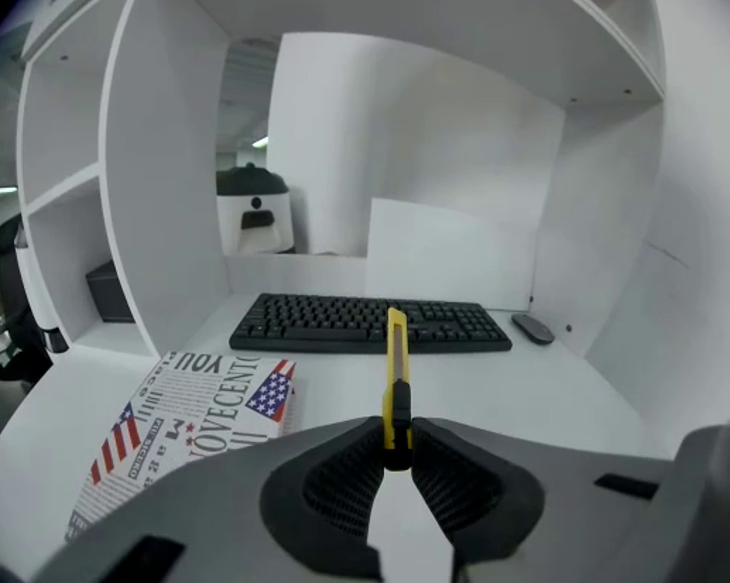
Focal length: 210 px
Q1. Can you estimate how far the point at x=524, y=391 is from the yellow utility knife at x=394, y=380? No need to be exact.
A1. 24 centimetres

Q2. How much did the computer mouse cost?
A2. Can't tell from the photo

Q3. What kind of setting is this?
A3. It is a white desk with shelves, in what looks like an indoor room.

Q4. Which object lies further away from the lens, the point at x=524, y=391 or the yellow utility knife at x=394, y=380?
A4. the point at x=524, y=391

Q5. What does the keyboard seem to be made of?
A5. Black plastic

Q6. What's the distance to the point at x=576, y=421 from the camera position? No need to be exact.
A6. 16 centimetres

